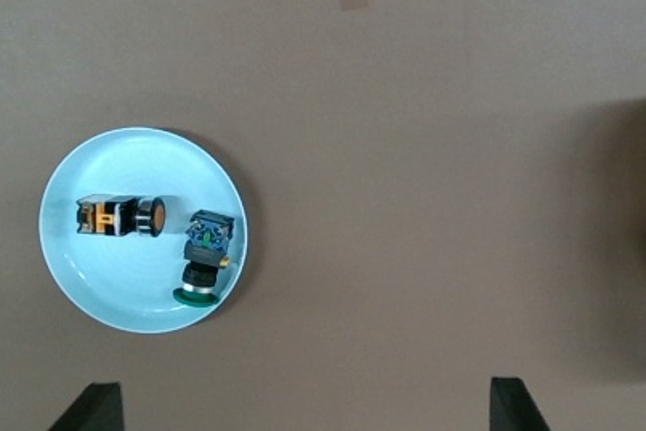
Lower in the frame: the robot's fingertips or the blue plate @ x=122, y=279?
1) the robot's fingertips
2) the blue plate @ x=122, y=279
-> 1)
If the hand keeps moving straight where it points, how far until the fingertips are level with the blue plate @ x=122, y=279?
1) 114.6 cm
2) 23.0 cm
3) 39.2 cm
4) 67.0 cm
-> 3)
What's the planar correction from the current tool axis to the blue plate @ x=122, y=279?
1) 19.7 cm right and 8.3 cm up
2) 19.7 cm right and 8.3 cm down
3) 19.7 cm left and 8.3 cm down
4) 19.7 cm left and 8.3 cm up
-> 3)
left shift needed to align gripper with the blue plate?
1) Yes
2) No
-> 1)
